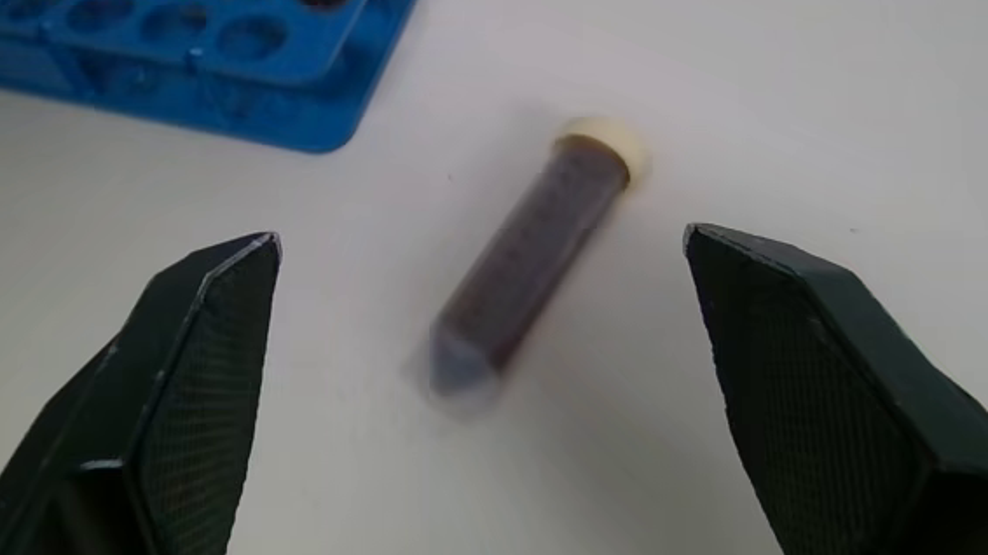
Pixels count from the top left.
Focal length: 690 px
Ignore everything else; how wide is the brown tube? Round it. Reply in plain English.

The real-world width of the brown tube is close to 3 cm.

